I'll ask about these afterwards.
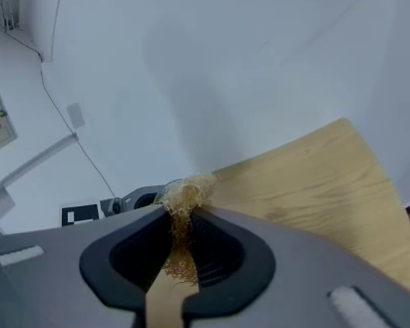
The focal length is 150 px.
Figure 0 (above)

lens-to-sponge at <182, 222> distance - 0.106 meters
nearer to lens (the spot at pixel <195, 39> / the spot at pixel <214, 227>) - The spot at pixel <214, 227>
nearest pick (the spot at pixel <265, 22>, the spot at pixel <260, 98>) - The spot at pixel <265, 22>
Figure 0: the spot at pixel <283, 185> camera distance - 0.390 meters
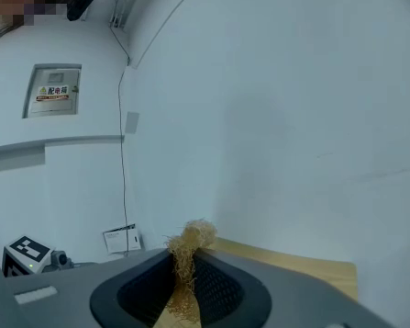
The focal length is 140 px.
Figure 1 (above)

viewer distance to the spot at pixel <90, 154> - 0.900 meters
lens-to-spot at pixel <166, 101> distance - 0.789 meters
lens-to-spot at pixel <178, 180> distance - 0.747 meters
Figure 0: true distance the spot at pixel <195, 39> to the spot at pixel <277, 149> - 0.463 meters
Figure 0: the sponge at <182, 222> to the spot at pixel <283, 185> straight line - 0.359 meters
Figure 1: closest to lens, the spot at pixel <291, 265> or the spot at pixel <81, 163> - The spot at pixel <291, 265>
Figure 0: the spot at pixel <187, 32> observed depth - 0.360 meters
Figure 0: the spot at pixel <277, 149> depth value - 0.521 meters
